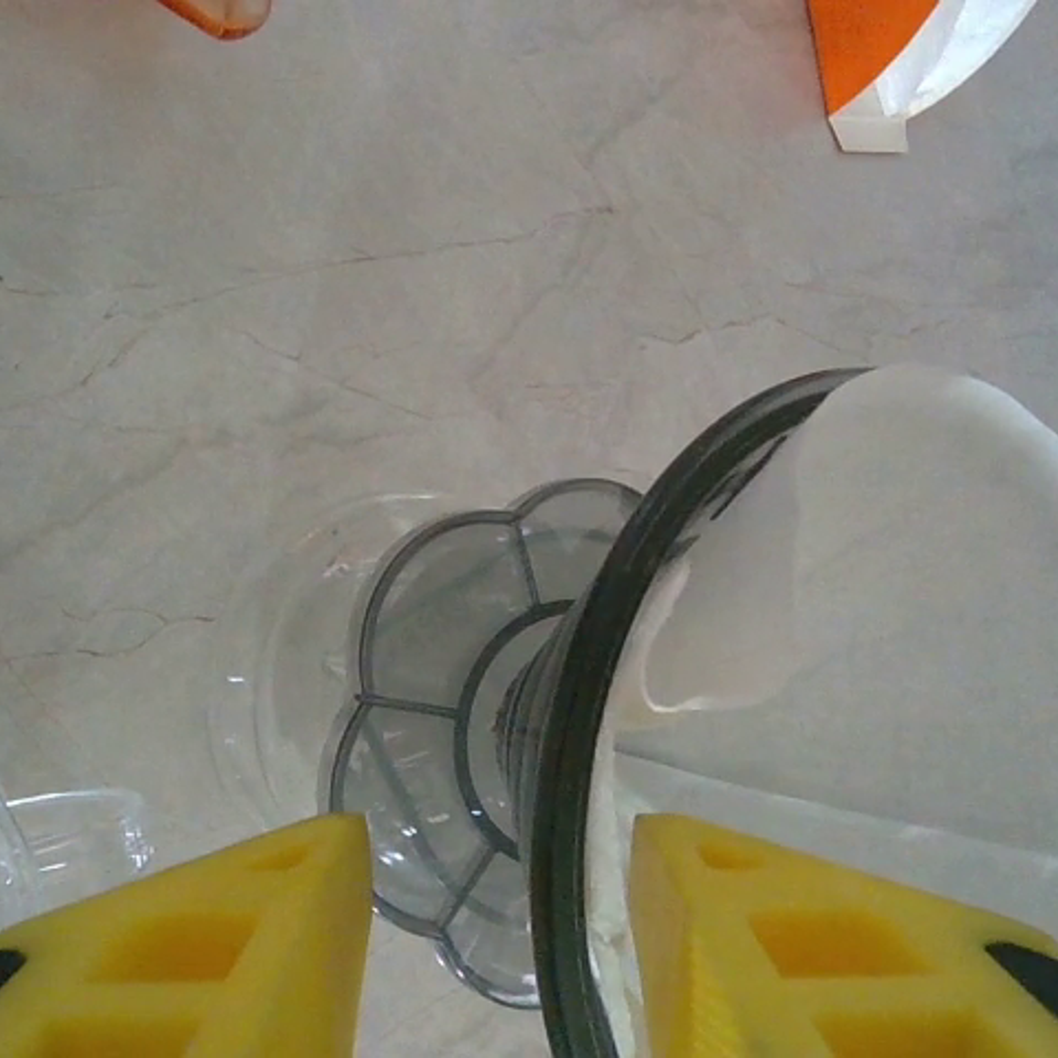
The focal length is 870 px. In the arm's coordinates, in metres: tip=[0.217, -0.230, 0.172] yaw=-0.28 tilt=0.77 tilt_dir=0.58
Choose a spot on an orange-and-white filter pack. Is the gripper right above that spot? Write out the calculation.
Orange-and-white filter pack: pixel (904, 56)
Spot straight below the gripper: (501, 859)
Error right in the picture ≈ 0.254 m
Error up in the picture ≈ 0.244 m
Picture right, in the arm's axes = (cos(yaw), sin(yaw)) = (cos(-0.28), sin(-0.28)) = (0.961, -0.276)
Picture up, in the arm's axes = (-sin(yaw), cos(yaw)) = (0.276, 0.961)
Move = error right * picture right + error up * picture up = 0.254 * (0.961, -0.276) + 0.244 * (0.276, 0.961) = (0.311, 0.164) m
New position = tip + move = (0.217, -0.230) + (0.311, 0.164) = (0.528, -0.066) m
Distance to move = sqrt(0.311^2 + 0.164^2) = 0.352 m
Lined up (within 0.02 m)? 0.352 >= 0.02, so no
